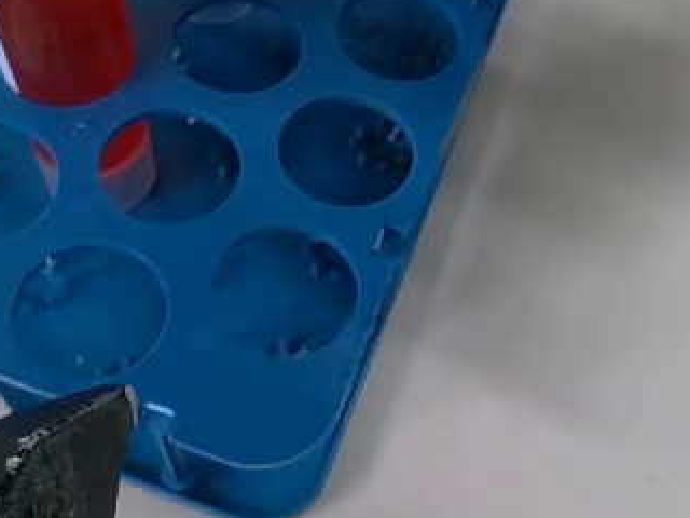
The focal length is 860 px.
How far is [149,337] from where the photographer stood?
0.545ft

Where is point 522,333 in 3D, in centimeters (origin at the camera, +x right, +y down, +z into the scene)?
(4.4, 1.9, 21.2)

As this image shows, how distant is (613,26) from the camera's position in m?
0.266

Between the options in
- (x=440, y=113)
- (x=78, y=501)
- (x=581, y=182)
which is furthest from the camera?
(x=581, y=182)

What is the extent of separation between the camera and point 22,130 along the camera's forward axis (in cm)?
17.6

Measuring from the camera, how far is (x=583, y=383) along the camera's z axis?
0.206m

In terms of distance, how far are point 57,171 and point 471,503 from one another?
0.114 m

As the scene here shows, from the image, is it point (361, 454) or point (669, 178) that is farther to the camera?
point (669, 178)

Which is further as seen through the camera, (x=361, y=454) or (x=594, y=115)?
(x=594, y=115)

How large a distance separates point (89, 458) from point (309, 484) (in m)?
0.108

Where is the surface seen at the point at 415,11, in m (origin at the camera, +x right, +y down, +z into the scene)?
(0.016, -0.057, 0.205)

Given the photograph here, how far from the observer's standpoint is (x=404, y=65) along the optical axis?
20.6 cm

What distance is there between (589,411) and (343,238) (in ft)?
0.260

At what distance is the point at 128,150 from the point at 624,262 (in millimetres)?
128

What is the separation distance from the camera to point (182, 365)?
15.4 cm

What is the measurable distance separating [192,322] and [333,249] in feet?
0.103

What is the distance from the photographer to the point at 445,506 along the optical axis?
0.616 ft

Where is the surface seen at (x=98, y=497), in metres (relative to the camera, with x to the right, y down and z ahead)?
(-0.026, 0.025, 0.087)

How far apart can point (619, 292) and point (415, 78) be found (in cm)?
7.6

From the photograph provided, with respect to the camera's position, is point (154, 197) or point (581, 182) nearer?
point (154, 197)

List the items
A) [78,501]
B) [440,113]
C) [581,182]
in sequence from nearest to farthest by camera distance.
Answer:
1. [78,501]
2. [440,113]
3. [581,182]

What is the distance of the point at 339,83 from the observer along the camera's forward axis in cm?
18.7

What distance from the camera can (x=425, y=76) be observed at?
200mm
